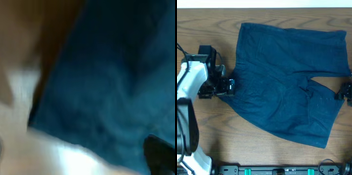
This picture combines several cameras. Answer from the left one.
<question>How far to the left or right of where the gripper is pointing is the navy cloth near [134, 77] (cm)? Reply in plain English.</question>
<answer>Compared with the fingertips, the navy cloth near [134, 77] sits off to the side by 4.6 centimetres to the right.</answer>
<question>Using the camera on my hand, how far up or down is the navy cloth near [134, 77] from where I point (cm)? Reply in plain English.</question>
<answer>On the wrist cam picture, the navy cloth near [134, 77] is away from where the fingers aim, vertically, by 2.8 centimetres up.</answer>
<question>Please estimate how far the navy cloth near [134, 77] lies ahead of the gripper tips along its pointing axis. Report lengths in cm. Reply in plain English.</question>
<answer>To be level with the navy cloth near [134, 77], the gripper must still advance 3.5 centimetres.</answer>
